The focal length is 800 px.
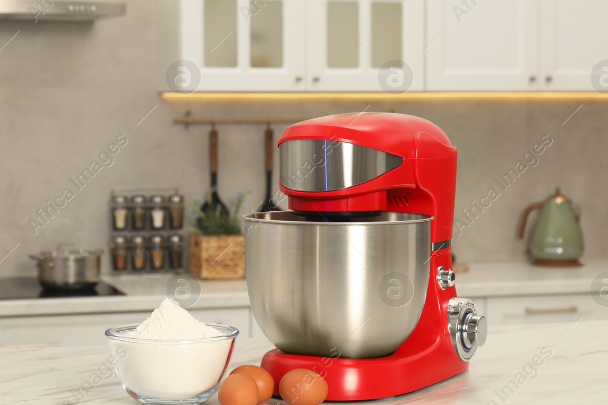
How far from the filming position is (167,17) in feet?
8.85

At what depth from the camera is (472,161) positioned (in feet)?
10.3

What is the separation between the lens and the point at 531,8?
9.00 ft

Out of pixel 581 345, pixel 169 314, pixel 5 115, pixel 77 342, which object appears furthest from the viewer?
pixel 5 115

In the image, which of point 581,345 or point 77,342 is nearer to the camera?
point 581,345

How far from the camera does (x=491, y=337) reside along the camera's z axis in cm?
138

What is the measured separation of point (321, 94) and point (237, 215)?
1.76 ft

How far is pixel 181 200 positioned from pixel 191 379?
1.93 meters

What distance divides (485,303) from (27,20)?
1.82m

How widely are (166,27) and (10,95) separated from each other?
23.2 inches

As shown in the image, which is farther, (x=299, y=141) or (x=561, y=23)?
(x=561, y=23)

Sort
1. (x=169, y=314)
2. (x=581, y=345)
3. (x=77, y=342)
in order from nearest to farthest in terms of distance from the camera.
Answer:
(x=169, y=314) → (x=581, y=345) → (x=77, y=342)

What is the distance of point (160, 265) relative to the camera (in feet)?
9.17

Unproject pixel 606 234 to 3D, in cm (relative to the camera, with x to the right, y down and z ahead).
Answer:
(122, 13, 325)

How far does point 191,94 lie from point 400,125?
6.02 feet

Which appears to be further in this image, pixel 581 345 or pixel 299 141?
pixel 581 345

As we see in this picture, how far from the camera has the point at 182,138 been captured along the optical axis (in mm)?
2898

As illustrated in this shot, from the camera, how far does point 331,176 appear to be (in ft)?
3.34

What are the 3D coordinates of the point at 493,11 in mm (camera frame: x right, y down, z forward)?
(648, -654, 2724)

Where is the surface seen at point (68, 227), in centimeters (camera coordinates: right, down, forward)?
(-83, 9, 281)

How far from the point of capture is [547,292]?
8.63ft

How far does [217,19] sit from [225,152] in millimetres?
570

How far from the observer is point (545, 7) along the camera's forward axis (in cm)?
275
